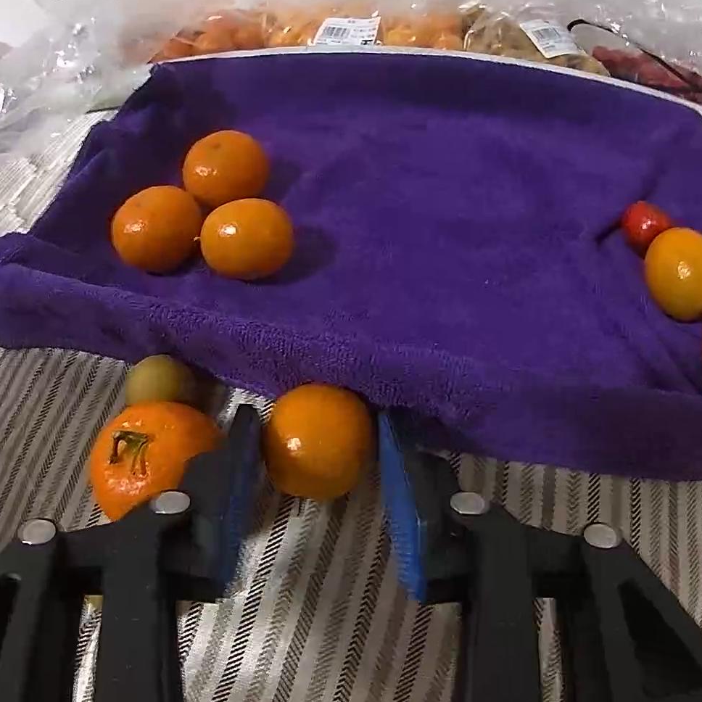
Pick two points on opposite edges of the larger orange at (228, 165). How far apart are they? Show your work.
True span: about 4.0 cm
Endpoints: (183, 179), (266, 155)
Span in pixels = sqrt((266 - 183)^2 + (179 - 155)^2) = 86 px
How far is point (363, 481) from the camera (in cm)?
12.7
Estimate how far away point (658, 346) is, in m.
0.125
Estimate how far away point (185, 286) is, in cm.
17.8
